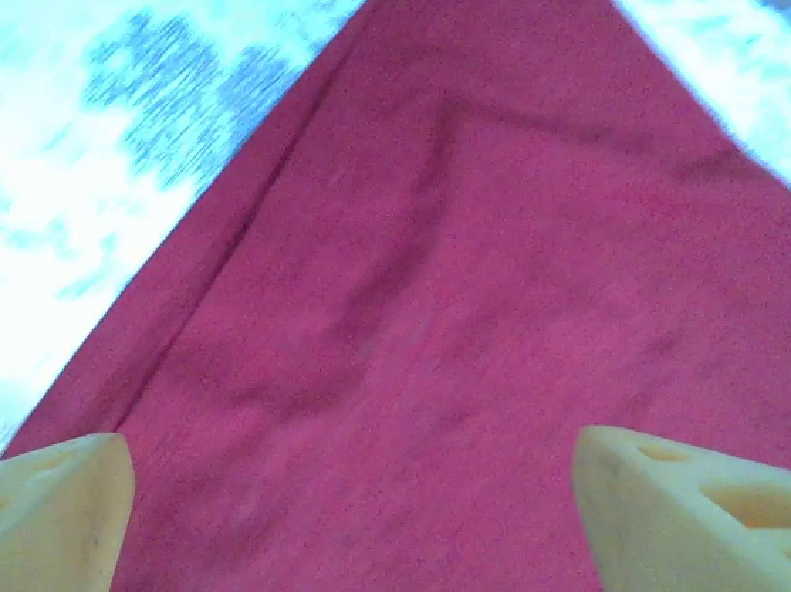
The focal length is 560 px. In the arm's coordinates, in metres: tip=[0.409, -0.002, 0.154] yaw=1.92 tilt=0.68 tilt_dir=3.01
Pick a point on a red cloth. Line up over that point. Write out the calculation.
Red cloth: pixel (450, 321)
Going straight down, the gripper lands at: (230, 382)
Offset right in the picture ≈ 0.102 m
Offset up in the picture ≈ 0.023 m
Picture right, in the arm's axes = (cos(yaw), sin(yaw)) = (cos(1.92), sin(1.92)) = (-0.342, 0.940)
Picture up, in the arm's axes = (-sin(yaw), cos(yaw)) = (-0.940, -0.342)
Move = offset right × picture right + offset up × picture up = 0.102 × (-0.342, 0.940) + 0.023 × (-0.940, -0.342) = (-0.057, 0.088) m
New position = tip + move = (0.409, -0.002) + (-0.057, 0.088) = (0.352, 0.086) m
Distance to move = √((-0.057)² + 0.088²) = 0.105 m
Lined up before moving (within 0.02 m)? 0.105 ≥ 0.02, so no
